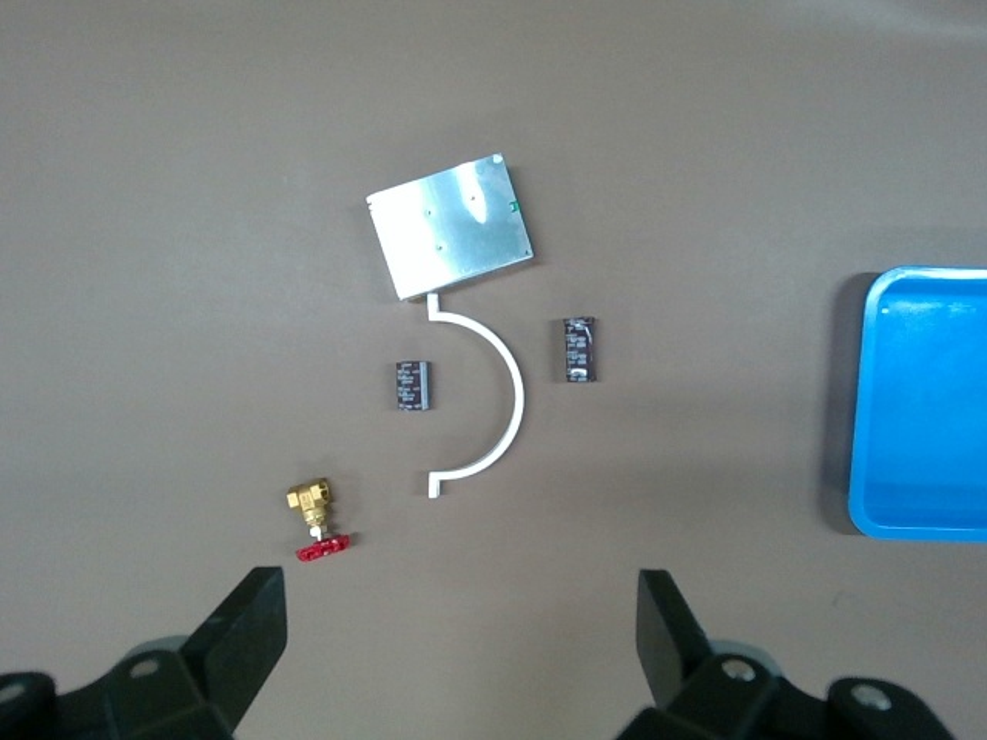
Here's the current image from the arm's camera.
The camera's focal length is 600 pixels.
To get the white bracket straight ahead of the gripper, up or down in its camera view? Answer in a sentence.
Move the hand up.

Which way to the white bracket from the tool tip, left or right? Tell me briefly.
Easy: left.

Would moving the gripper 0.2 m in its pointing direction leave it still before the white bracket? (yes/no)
Yes.

